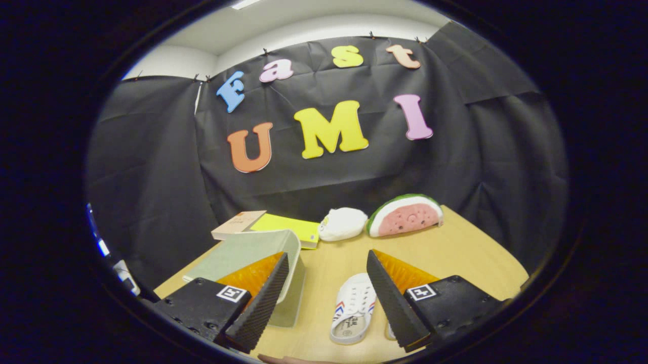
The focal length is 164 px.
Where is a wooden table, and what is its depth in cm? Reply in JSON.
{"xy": [456, 251], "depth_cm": 32.5}
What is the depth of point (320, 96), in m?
0.740
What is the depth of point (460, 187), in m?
0.757
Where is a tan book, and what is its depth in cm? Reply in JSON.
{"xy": [237, 223], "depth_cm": 59.0}
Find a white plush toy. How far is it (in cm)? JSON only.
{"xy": [343, 223], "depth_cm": 55.8}
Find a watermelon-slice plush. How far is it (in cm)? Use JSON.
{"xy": [406, 216], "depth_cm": 51.2}
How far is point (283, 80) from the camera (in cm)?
73.1
